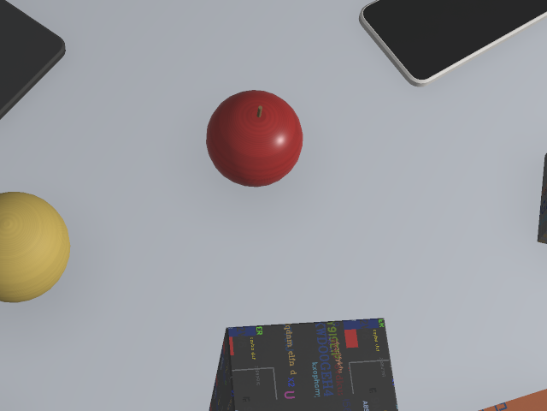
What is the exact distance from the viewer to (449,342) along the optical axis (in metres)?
0.650

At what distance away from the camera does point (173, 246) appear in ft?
2.158

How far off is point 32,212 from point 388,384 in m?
0.261

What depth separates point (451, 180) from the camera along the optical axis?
702 millimetres

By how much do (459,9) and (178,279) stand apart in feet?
0.980

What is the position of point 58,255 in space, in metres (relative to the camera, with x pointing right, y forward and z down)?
(-0.127, 0.596, 0.029)

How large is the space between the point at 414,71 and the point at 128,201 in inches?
8.92

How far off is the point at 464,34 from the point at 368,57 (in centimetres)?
7.4

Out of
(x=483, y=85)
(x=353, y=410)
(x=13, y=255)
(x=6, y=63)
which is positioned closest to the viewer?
(x=353, y=410)

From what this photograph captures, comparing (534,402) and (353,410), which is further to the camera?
(534,402)

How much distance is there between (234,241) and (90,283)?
0.097m

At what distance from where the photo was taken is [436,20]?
2.460ft

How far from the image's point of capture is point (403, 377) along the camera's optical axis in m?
0.637

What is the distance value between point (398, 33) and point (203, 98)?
0.502 feet

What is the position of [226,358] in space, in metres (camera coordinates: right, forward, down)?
(-0.020, 0.434, 0.065)

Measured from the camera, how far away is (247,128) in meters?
0.636

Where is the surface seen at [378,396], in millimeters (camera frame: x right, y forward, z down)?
(44, 420, 79)

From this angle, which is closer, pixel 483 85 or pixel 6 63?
pixel 6 63

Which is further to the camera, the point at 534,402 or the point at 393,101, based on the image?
the point at 393,101

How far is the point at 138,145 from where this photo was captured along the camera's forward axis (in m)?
0.687

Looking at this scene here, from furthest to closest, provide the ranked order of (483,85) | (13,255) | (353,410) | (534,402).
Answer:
1. (483,85)
2. (534,402)
3. (13,255)
4. (353,410)

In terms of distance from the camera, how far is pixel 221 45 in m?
0.729

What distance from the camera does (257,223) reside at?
67.1 cm
